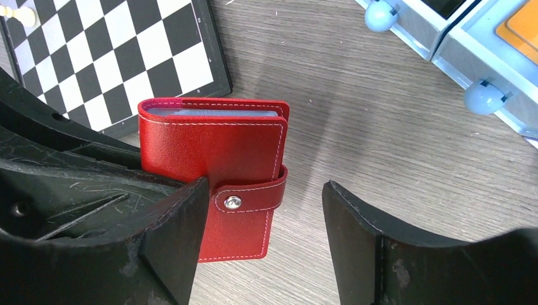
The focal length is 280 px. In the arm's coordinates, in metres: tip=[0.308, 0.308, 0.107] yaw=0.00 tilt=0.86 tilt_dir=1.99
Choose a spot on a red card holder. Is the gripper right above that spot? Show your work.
Red card holder: at (212, 159)
Going straight down, the gripper lands at: (268, 182)
Gap right in the image ~ -0.022 m
Gap up in the image ~ 0.014 m
Image right, in the arm's axes = (cos(yaw), sin(yaw)) = (cos(0.00), sin(0.00)) = (1.000, 0.000)
Image up, in the arm's axes = (-sin(yaw), cos(yaw)) = (0.000, 1.000)
Move = gap right * image right + gap up * image up = -0.022 * (1.000, 0.000) + 0.014 * (0.000, 1.000) = (-0.022, 0.014) m
New position = tip + move = (0.308, 0.308) + (-0.022, 0.014) = (0.286, 0.322) m
Distance to move = sqrt((-0.022)**2 + 0.014**2) = 0.026 m
Lined up (within 0.02 m)? 0.026 >= 0.02, so no
